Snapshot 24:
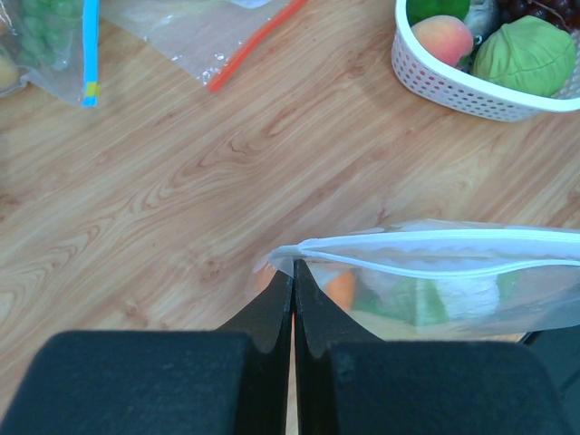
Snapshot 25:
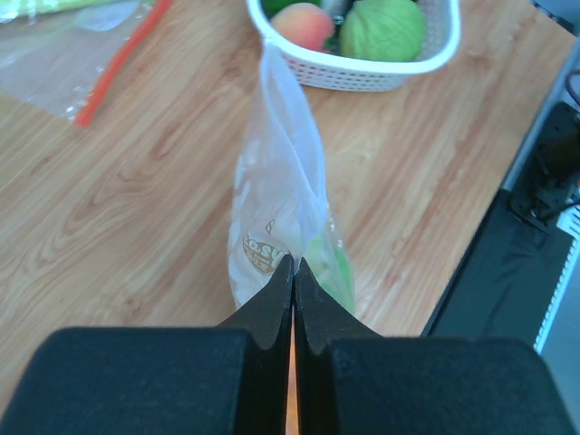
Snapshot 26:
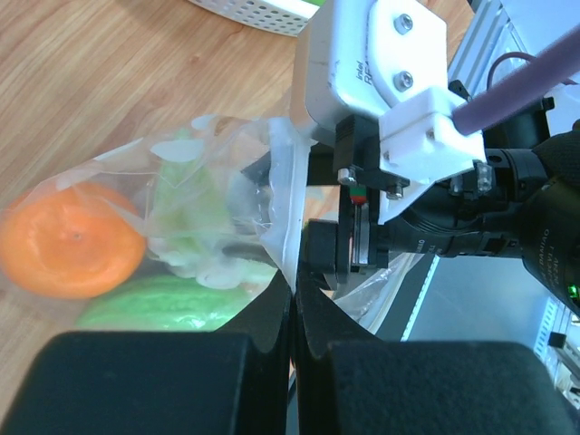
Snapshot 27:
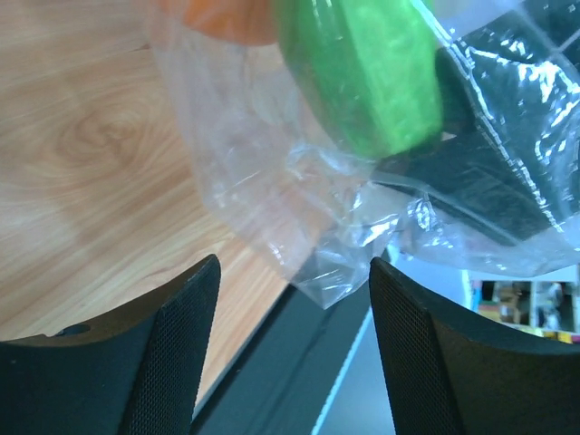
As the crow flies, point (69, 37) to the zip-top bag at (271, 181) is 6.1 inches.
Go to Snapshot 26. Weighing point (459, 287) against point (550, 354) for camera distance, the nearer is point (459, 287).
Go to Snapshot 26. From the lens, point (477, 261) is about 21.6 inches away.
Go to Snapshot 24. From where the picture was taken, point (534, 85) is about 14.0 inches away.
